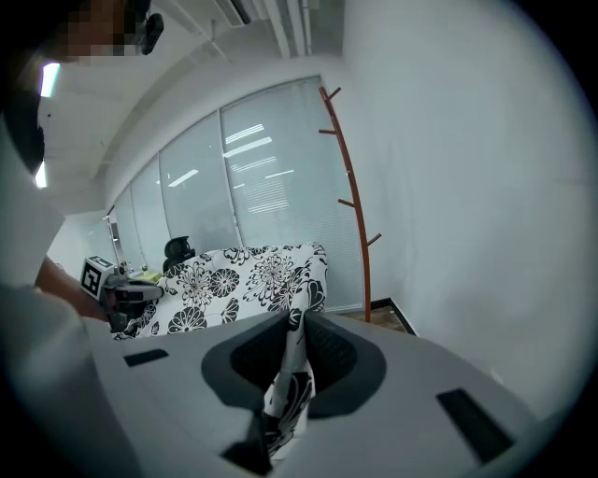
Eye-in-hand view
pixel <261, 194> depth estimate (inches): 50.8
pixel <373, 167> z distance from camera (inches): 41.3
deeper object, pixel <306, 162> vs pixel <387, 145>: pixel <306, 162>
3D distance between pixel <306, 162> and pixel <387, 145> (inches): 27.0
